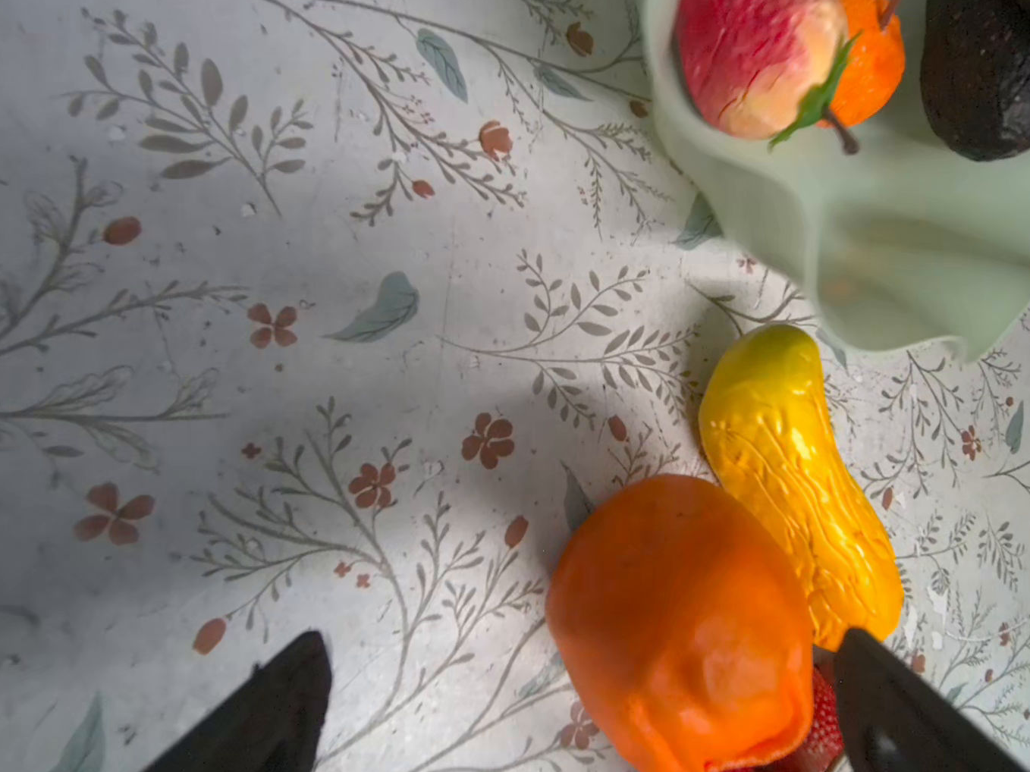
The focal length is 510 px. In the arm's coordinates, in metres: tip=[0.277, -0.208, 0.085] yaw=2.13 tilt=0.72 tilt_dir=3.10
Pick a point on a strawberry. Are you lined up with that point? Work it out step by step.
Strawberry: pixel (819, 751)
Where the gripper would land, going straight down: (470, 567)
Error right in the picture ≈ 0.111 m
Error up in the picture ≈ -0.061 m
Picture right, in the arm's axes = (cos(yaw), sin(yaw)) = (cos(2.13), sin(2.13)) = (-0.531, 0.848)
Picture up, in the arm's axes = (-sin(yaw), cos(yaw)) = (-0.848, -0.531)
Move = error right * picture right + error up * picture up = 0.111 * (-0.531, 0.848) + (-0.061) * (-0.848, -0.531) = (-0.007, 0.127) m
Goal = tip + move = (0.277, -0.208) + (-0.007, 0.127) = (0.270, -0.081) m
Length of the move = sqrt((-0.007)^2 + 0.127^2) = 0.127 m
Lined up (within 0.02 m)? 0.127 >= 0.02, so no
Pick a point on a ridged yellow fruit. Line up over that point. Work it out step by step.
Ridged yellow fruit: pixel (774, 456)
Where the gripper would land, going straight down: (470, 567)
Error right in the picture ≈ 0.092 m
Error up in the picture ≈ 0.031 m
Picture right, in the arm's axes = (cos(yaw), sin(yaw)) = (cos(2.13), sin(2.13)) = (-0.531, 0.848)
Picture up, in the arm's axes = (-sin(yaw), cos(yaw)) = (-0.848, -0.531)
Move = error right * picture right + error up * picture up = 0.092 * (-0.531, 0.848) + 0.031 * (-0.848, -0.531) = (-0.075, 0.062) m
Goal = tip + move = (0.277, -0.208) + (-0.075, 0.062) = (0.202, -0.146) m
Length of the move = sqrt((-0.075)^2 + 0.062^2) = 0.097 m
Lined up already (within 0.02 m)? 0.097 >= 0.02, so no
